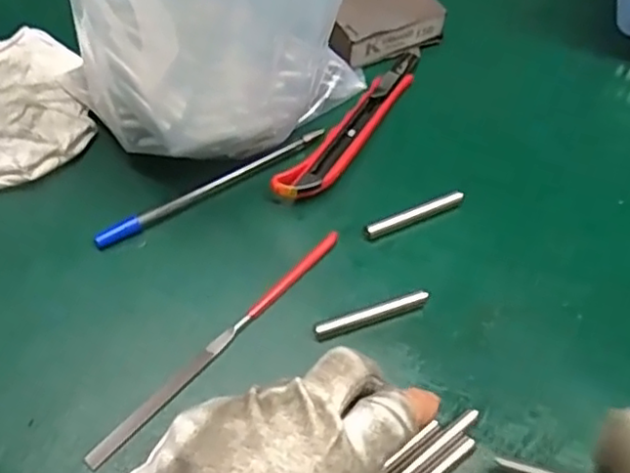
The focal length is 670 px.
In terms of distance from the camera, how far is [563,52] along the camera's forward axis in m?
0.466

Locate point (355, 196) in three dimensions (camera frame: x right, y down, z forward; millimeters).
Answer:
(22, -22, 374)

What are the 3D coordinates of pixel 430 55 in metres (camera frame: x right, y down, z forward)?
(0.078, -0.123, 0.457)

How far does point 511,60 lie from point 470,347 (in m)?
0.231

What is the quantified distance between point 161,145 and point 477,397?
0.203m

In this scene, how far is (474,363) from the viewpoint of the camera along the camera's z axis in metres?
0.318

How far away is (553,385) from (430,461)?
0.236 ft

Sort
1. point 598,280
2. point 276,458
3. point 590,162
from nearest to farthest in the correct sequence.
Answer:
point 276,458 < point 598,280 < point 590,162

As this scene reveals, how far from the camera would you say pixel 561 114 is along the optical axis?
0.430m

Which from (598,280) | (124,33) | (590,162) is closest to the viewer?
(124,33)

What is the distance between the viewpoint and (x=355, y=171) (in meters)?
0.385

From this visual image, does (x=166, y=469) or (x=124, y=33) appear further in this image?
(x=124, y=33)

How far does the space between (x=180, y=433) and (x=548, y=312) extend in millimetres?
192

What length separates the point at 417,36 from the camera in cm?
43.3

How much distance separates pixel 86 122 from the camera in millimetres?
383

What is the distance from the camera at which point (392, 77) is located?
1.353 feet

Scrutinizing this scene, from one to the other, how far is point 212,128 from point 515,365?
19.0 centimetres

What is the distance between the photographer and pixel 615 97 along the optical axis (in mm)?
437

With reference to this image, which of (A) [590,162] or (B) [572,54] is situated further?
(B) [572,54]

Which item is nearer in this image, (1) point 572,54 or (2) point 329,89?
(2) point 329,89

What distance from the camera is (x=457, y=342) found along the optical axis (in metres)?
0.324

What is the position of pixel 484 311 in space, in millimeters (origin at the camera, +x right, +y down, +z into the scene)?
(85, 37, 335)

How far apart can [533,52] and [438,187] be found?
0.154 m
